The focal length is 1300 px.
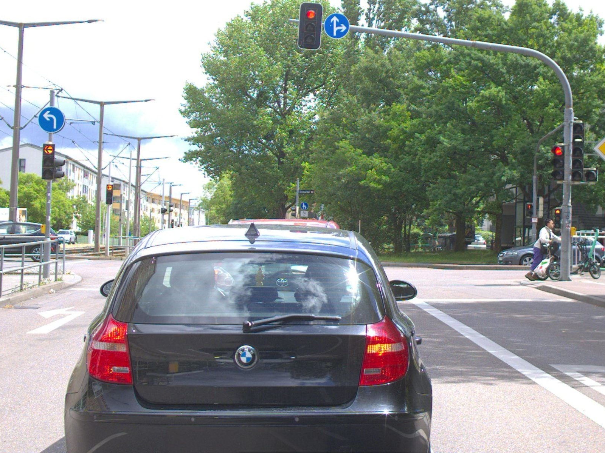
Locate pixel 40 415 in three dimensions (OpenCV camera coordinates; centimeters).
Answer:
(-193, 139, 958)

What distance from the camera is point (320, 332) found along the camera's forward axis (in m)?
5.53

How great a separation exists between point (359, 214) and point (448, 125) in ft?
33.6

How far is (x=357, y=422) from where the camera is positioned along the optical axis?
555 centimetres

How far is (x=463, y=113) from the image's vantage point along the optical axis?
192ft

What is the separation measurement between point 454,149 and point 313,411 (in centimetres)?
5228

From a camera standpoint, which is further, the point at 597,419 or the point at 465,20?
the point at 465,20

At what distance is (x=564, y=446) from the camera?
8.53m

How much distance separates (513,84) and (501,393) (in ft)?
158

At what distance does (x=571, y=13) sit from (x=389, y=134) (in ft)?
40.2

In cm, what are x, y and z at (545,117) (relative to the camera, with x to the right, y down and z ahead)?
(1215, -543, 6465)

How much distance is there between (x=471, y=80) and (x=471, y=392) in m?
51.2

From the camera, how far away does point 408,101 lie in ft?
243

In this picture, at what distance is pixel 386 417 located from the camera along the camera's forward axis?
217 inches

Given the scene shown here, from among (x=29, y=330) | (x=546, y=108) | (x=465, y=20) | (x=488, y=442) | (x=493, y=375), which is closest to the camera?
(x=488, y=442)

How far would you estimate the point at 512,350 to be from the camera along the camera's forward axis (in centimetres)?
1476

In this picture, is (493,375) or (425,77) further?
(425,77)

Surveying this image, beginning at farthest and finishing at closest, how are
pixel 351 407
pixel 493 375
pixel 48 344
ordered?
1. pixel 48 344
2. pixel 493 375
3. pixel 351 407

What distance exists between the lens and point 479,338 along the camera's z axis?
53.3 feet

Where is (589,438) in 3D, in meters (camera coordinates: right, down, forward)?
(1.96, 1.44, 8.86)

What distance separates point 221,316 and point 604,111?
172 ft

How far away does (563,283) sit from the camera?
95.8ft

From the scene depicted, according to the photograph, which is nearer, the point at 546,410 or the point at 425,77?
the point at 546,410
